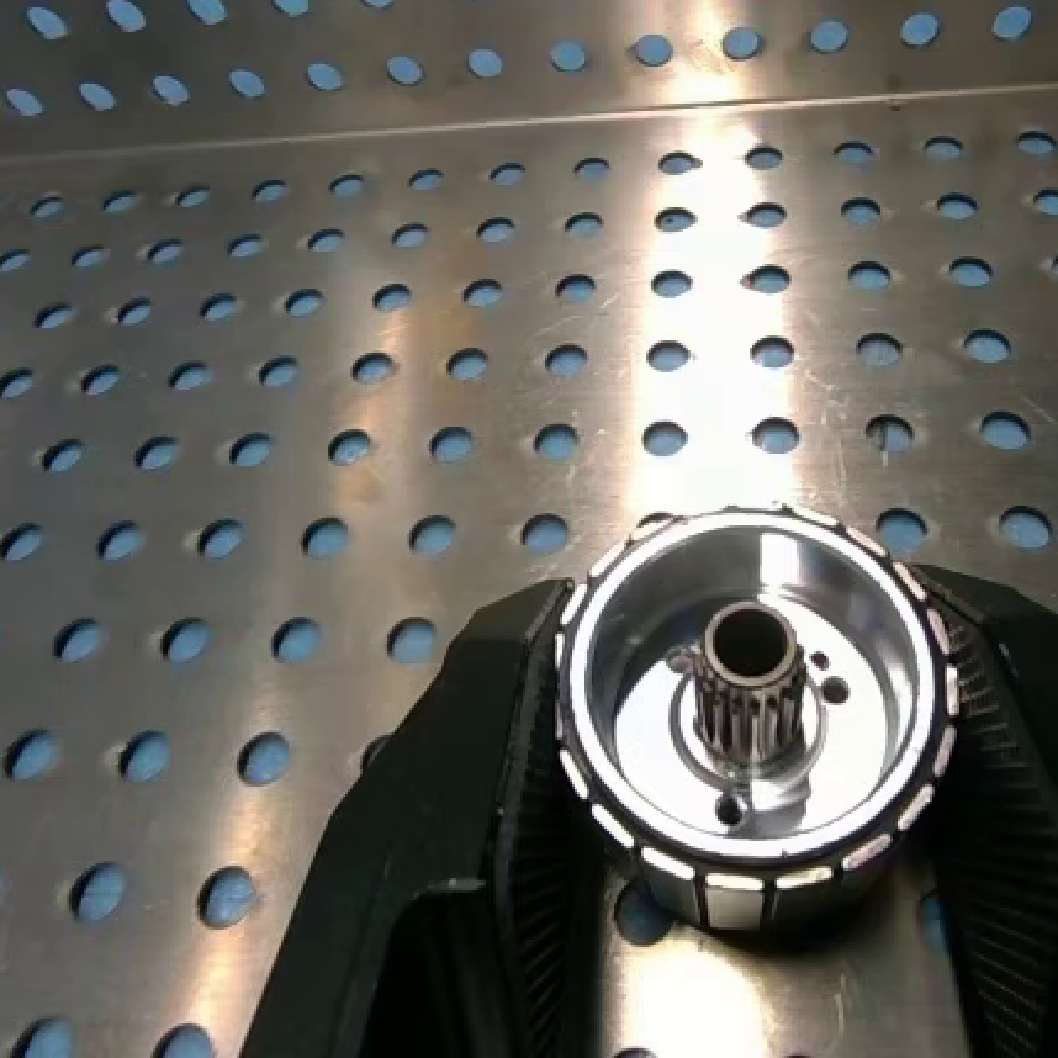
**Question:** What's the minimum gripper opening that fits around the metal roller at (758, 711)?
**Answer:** About 1.4 inches.

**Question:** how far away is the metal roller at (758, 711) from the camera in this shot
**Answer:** 3.4 inches from the camera.

